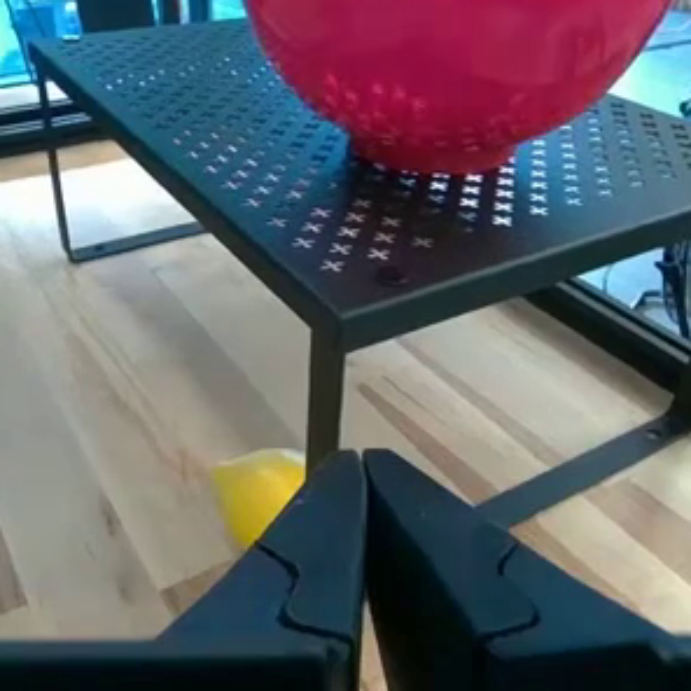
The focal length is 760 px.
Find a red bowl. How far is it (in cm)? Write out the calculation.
Position in the image: (449, 64)
Opposite edges: (261, 47), (637, 51)
Size in the image = √((637 − 261)² + (51 − 47)²) = 376 px
Actual size ≈ 11.4 cm
Distance = focal length × actual size / size in the image = 760 × 11.4 / 376 = 23.0 cm
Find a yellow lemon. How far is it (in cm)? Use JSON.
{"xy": [262, 477], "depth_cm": 28.8}
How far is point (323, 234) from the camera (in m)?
0.23
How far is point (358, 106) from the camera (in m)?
0.24
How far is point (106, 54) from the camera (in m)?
0.39
